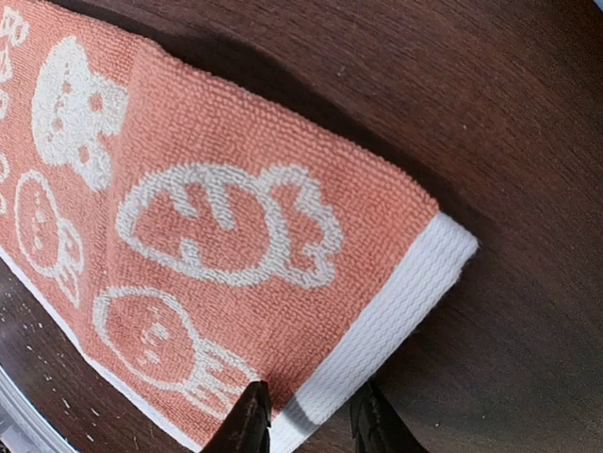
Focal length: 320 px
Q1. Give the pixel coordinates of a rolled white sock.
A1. not in frame

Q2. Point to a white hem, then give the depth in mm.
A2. (x=386, y=326), 77 mm

